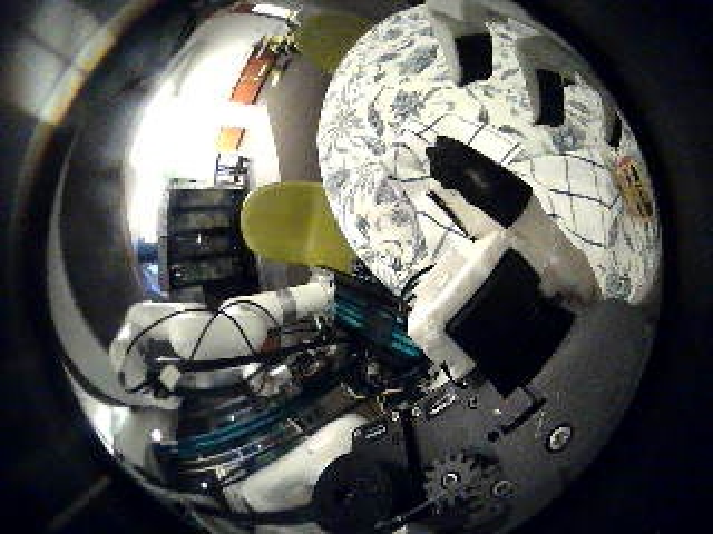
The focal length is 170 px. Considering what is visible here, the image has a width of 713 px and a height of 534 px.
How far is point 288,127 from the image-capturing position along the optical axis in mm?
2065

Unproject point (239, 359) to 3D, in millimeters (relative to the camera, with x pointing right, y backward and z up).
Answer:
(-204, -235, -170)

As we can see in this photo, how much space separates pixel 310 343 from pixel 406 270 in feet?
0.97

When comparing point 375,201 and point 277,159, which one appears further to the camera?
point 277,159

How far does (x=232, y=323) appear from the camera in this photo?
0.27 meters

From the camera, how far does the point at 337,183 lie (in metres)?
0.38

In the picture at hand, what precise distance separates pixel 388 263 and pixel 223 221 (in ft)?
11.97

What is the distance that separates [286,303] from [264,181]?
3147mm

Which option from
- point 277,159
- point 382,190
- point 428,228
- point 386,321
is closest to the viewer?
point 428,228

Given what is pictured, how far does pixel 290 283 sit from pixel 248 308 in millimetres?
1947

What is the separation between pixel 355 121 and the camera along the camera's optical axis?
31.6 centimetres

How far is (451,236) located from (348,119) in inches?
15.00

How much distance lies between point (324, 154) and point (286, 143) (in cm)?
251.1

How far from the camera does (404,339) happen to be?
384mm

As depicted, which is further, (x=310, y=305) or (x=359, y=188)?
(x=310, y=305)

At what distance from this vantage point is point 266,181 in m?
2.62

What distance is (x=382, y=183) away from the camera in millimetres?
301

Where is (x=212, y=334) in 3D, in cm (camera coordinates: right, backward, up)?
(-25.8, -23.2, -13.0)

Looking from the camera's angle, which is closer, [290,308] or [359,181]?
[359,181]

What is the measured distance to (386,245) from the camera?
314 millimetres

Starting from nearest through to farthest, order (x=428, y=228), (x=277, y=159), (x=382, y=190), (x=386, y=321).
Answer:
(x=428, y=228) < (x=382, y=190) < (x=386, y=321) < (x=277, y=159)

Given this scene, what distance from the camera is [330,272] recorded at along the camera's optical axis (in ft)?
1.73

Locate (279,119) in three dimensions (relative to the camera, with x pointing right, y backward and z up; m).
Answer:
(-1.351, -2.251, 2.585)
